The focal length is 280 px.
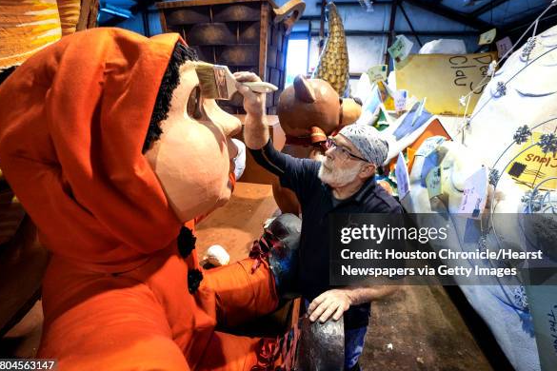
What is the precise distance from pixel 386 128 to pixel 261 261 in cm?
158

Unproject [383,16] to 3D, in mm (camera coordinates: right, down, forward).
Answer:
(2402, -3879, 6456)

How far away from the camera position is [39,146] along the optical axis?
16.9 inches

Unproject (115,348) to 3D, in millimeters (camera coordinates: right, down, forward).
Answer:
(-231, 231, 398)

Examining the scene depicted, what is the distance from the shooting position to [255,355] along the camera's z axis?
2.44 feet

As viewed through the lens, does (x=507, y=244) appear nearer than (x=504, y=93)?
Yes

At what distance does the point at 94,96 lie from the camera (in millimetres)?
418

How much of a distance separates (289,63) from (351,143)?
6.59 metres

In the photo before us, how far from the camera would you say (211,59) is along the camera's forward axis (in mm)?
2380

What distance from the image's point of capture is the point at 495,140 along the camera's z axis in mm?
1201

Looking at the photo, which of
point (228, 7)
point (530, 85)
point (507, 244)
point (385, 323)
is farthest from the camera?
point (228, 7)

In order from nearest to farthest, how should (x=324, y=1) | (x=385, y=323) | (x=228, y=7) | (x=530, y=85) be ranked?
1. (x=530, y=85)
2. (x=385, y=323)
3. (x=228, y=7)
4. (x=324, y=1)

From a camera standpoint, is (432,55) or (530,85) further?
(432,55)

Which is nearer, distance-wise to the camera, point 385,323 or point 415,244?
point 415,244

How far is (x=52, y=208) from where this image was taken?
1.48ft

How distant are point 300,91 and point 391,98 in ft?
4.55

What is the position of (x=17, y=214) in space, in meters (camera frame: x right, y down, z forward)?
(-0.55, 0.06, 0.59)

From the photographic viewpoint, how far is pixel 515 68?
1.36 meters

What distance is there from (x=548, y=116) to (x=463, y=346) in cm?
102

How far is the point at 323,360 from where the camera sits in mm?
609

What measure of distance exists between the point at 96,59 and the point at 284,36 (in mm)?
2675

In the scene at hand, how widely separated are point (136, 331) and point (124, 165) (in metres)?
0.26

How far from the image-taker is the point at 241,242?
1.31 meters
